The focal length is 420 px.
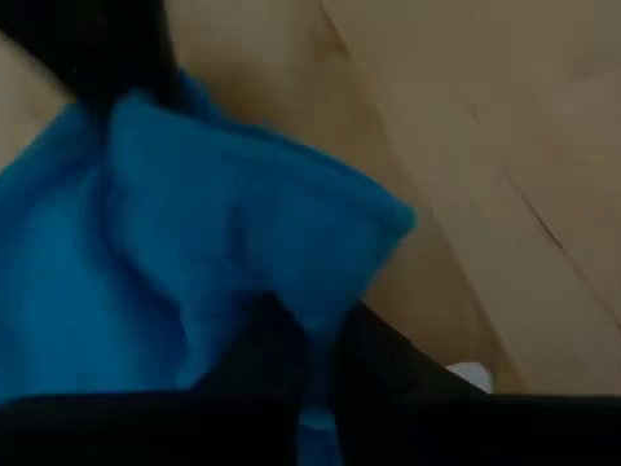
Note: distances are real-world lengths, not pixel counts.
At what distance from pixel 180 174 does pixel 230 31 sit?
0.266 ft

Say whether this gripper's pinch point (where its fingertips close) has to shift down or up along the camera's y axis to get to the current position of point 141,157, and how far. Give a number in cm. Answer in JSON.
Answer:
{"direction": "up", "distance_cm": 3.9}

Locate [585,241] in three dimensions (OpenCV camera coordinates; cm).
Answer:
(8.1, 0.3, 12.7)

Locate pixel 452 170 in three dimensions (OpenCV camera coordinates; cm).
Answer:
(4.5, -2.0, 13.6)

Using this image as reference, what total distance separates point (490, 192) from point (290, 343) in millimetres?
90

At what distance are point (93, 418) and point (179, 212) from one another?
0.250 ft

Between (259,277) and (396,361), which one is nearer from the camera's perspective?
(396,361)

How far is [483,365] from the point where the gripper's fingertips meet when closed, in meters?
0.05

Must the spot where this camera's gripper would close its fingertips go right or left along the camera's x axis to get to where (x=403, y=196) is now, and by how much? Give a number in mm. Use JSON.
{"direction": "right", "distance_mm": 25}

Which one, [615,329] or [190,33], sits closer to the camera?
[615,329]

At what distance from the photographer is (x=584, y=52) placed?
5.49 inches

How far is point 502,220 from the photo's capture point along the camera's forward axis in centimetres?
13.1

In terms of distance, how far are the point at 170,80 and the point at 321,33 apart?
2.58 inches

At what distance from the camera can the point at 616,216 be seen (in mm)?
128

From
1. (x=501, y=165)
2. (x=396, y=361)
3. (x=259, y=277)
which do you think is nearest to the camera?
(x=396, y=361)

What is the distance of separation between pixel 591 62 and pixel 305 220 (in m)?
0.11

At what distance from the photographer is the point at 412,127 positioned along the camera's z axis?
14.0 cm

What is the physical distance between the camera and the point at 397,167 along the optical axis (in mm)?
138

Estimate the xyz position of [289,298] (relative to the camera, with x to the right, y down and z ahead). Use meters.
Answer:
(-0.005, 0.015, 0.098)

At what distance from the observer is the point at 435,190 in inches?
5.31

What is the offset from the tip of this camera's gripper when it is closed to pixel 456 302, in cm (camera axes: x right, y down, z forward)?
(3.9, 0.1, 1.7)

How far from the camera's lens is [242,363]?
2.59 inches

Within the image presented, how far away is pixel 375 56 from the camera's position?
0.484 feet

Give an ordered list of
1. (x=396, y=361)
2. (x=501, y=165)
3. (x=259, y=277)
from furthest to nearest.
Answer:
(x=501, y=165) → (x=259, y=277) → (x=396, y=361)

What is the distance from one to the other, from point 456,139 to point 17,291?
0.481 ft

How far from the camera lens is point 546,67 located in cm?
14.0
